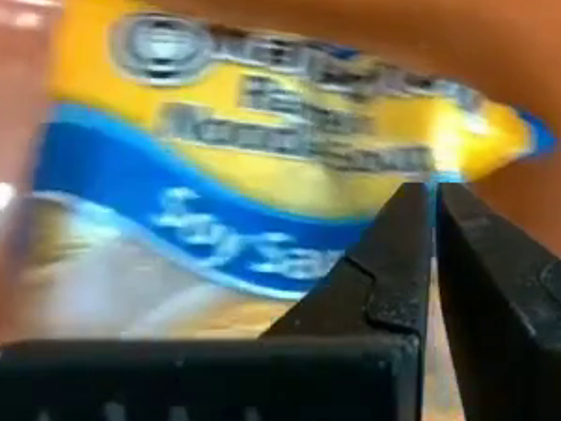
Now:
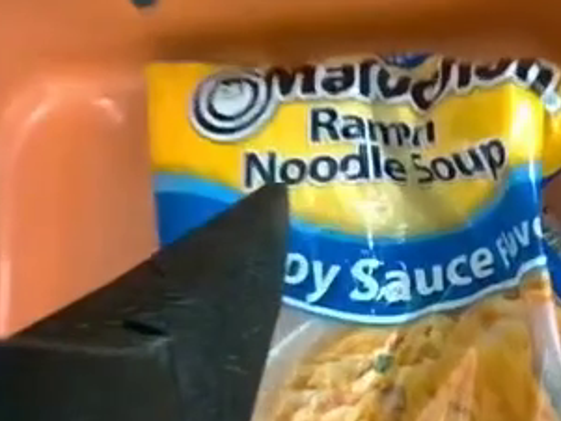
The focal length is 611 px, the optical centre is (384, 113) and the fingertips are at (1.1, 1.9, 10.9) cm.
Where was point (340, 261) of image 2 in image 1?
[248, 230]
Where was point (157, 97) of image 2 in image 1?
[70, 18]
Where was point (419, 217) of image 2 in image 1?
[337, 201]
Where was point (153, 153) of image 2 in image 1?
[57, 77]
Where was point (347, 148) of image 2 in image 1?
[276, 120]
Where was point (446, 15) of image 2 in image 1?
[384, 20]
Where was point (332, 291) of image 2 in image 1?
[236, 259]
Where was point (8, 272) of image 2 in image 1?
out of view
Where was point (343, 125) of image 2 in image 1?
[273, 98]
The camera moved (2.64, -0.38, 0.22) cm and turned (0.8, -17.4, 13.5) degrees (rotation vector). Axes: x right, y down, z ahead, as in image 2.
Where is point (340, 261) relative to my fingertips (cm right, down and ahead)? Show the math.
Match in image 1: (248, 230)
Lens distortion: small
Corrected for the turn = (248, 230) rotated by (-0.8, 17.4, -13.5) degrees = (466, 244)
Disparity in x = 466 - 340 = 126 px
Pixels from centre = 466 - 384 = 82 px
Depth = (focal length · move right - pixels from centre · move ahead) / disparity = (611 · 2.64 - 82 · 0.22) / 126 = (1613.04 - 18.04) / 126 = 1595 / 126 = 12.7 cm
Right of the camera = (x - centre x) · depth / focal length = (340 - 384) · 12.7 / 611 = -0.9 cm
Down from the camera = (y - centre y) · depth / focal length = (261 - 113) · 12.7 / 611 = 3.1 cm
From the fingertips = (right, down, depth) - fingertips = (-0.9, 3.1, 12.7) - (1.1, 1.9, 10.9) = (-2.0, 1.2, 1.8) cm
Would the fingertips close on that exact spot? maybe
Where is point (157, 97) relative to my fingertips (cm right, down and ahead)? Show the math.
Match in image 1: (70, 18)
Lens distortion: small
Corrected for the turn = (70, 18) rotated by (-0.8, 17.4, -13.5) degrees = (267, 84)
Disparity in x = 267 - 157 = 110 px
Pixels from centre = 267 - 384 = -117 px
Depth = (focal length · move right - pixels from centre · move ahead) / disparity = (611 · 2.64 - (-117) · 0.22) / 110 = (1613.04 - (-25.74)) / 110 = 1638.78 / 110 = 14.9 cm
Right of the camera = (x - centre x) · depth / focal length = (157 - 384) · 14.9 / 611 = -5.5 cm
Down from the camera = (y - centre y) · depth / focal length = (97 - 113) · 14.9 / 611 = -0.4 cm
From the fingertips = (right, down, depth) - fingertips = (-5.5, -0.4, 14.9) - (1.1, 1.9, 10.9) = (-6.6, -2.3, 4.0) cm
Would the fingertips close on that exact spot? no
